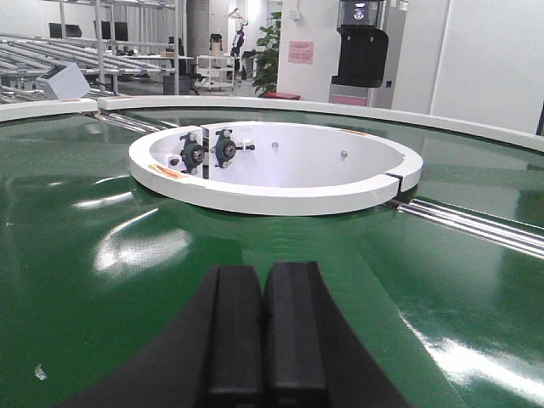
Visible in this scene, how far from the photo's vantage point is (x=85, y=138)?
3.309 feet

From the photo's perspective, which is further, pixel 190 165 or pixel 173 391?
pixel 190 165

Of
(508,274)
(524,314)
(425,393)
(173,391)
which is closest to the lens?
(173,391)

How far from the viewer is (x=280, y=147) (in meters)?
1.144

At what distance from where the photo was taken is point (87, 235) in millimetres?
526

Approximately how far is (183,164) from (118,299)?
1.984 feet

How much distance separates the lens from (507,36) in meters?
2.970

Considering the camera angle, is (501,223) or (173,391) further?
(501,223)

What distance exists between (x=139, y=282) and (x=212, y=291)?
1.162 ft

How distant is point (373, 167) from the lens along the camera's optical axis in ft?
3.290

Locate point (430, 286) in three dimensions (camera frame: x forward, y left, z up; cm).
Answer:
(46.3, -18.1, -11.2)

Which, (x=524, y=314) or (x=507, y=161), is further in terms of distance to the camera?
(x=507, y=161)

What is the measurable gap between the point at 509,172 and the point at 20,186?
972mm

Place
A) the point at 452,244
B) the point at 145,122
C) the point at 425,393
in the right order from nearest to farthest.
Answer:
the point at 425,393 → the point at 452,244 → the point at 145,122

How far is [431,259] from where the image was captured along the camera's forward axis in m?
0.523

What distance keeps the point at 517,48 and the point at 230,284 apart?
3.487 meters

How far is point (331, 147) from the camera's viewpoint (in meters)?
1.107

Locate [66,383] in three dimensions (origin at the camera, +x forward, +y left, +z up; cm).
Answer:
(30.2, 14.3, -14.4)

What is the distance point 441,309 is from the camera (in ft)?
1.379

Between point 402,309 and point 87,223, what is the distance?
40.5 cm

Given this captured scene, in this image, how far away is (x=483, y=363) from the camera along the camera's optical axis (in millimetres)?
351

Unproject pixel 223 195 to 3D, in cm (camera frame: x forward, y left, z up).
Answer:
(60.5, 6.0, -1.5)

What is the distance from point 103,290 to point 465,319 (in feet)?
1.160
